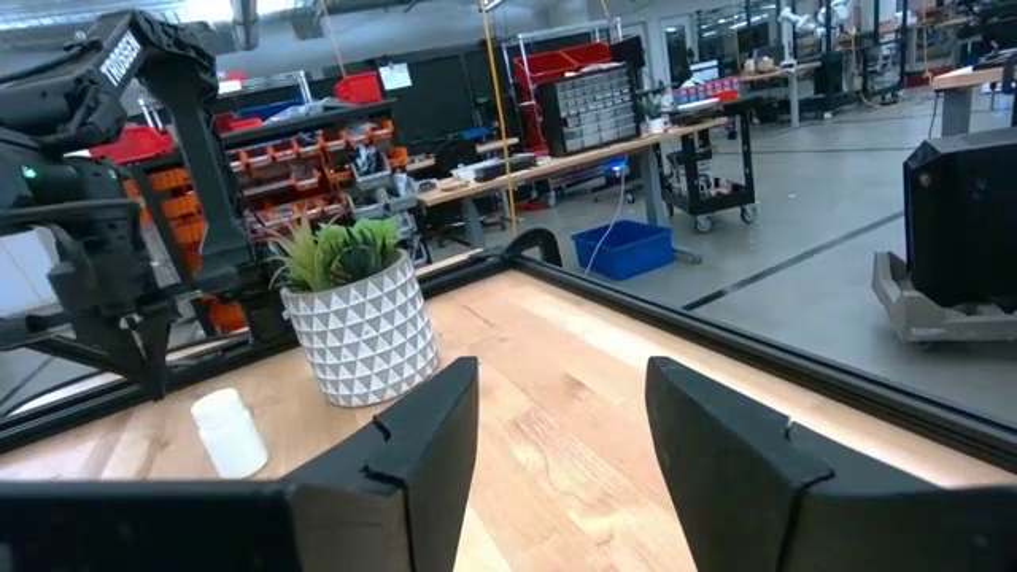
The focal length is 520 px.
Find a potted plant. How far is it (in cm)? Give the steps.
Position in the image: (351, 288)
Endpoints: (294, 328), (415, 280)
Apparent size = √((415 − 294)² + (328 − 280)²) = 130 px
Real size ≈ 12.2 cm
Distance = focal length × real size ÷ apparent size = 520 × 12.2 ÷ 130 = 48.8 cm
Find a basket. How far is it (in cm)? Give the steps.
Position in the image: (638, 251)
Endpoints: (579, 263), (671, 235)
Apparent size = √((671 − 579)² + (263 − 235)²) = 96 px
Real size ≈ 53.5 cm
Distance = focal length × real size ÷ apparent size = 520 × 53.5 ÷ 96 = 289.8 cm
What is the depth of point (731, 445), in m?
0.071
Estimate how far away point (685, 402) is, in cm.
8.6
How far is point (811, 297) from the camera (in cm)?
213.8
